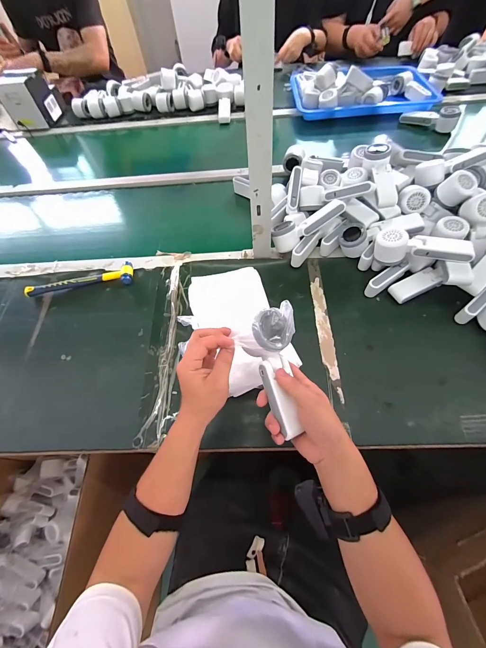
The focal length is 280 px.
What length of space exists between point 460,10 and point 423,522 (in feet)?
6.86

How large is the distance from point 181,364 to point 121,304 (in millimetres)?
351

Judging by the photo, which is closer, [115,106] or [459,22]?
[115,106]

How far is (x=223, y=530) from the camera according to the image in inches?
21.51

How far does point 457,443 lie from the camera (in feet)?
1.51

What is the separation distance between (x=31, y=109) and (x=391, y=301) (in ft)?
4.42

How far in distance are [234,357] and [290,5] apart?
1618 mm

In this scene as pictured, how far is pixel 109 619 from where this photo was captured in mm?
274

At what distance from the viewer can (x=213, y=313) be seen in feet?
1.80

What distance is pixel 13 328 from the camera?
2.066 ft

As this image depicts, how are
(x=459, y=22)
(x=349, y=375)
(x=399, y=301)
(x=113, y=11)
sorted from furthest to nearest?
(x=113, y=11), (x=459, y=22), (x=399, y=301), (x=349, y=375)

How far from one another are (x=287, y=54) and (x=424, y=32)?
533 mm

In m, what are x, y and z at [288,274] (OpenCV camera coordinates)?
(0.104, -0.113, 0.635)

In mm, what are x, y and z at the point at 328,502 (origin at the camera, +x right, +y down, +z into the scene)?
(110, 231, 363)

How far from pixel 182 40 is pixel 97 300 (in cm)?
231.3

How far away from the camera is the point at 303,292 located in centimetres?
61.3

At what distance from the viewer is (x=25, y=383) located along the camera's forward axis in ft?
1.80

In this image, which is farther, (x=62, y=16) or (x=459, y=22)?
(x=459, y=22)

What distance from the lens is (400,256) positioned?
1.841 ft

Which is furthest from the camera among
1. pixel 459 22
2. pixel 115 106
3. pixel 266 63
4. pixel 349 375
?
pixel 459 22

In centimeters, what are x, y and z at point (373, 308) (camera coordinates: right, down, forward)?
(27.4, -3.2, 58.9)

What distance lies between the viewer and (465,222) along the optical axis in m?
0.56

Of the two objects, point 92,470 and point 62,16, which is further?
point 62,16
